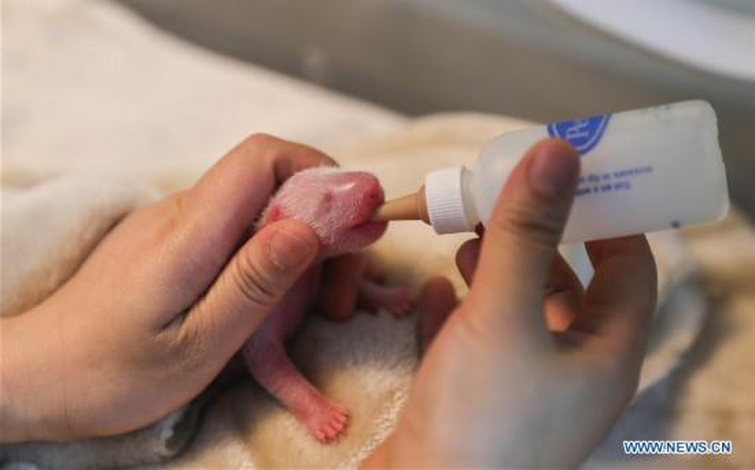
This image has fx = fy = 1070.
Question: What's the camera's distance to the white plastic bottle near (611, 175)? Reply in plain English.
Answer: The white plastic bottle near (611, 175) sits 34.7 centimeters from the camera.

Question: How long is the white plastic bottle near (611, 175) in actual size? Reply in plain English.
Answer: The actual length of the white plastic bottle near (611, 175) is close to 11.3 centimeters.

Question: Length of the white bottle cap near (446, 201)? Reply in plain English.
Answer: Lengthwise, the white bottle cap near (446, 201) comes in at around 2.2 centimeters.

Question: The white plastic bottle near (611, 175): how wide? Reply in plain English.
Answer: For the white plastic bottle near (611, 175), the width is 3.9 centimeters.

